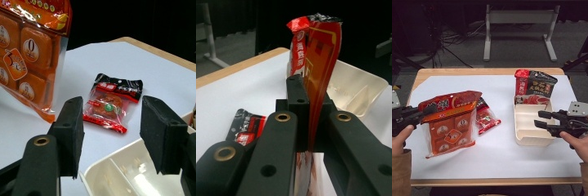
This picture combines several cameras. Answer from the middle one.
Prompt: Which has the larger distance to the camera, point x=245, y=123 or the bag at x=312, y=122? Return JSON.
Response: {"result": "point x=245, y=123"}

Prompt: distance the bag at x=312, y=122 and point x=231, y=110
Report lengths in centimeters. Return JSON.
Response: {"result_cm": 38.2}

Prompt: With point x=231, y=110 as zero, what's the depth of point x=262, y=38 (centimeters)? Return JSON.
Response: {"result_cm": 117.2}

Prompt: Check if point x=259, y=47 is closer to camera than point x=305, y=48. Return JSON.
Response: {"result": false}

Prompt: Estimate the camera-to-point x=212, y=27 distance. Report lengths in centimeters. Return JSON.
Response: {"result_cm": 227.1}

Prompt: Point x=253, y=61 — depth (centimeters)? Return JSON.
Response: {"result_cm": 66.2}

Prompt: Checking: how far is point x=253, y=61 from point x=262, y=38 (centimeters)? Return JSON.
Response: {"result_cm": 102.6}

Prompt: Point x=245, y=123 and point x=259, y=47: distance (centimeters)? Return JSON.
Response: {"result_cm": 136.2}

